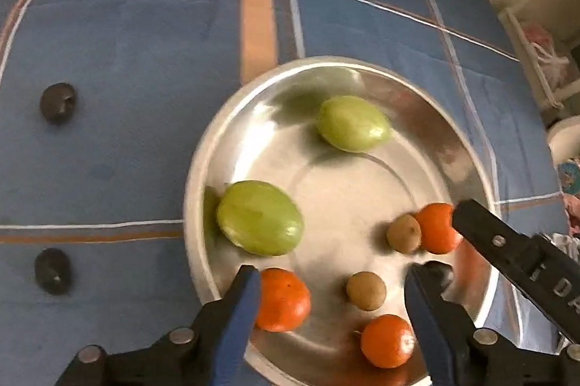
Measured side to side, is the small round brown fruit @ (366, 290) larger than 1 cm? yes
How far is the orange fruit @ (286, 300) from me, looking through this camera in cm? 16.3 cm
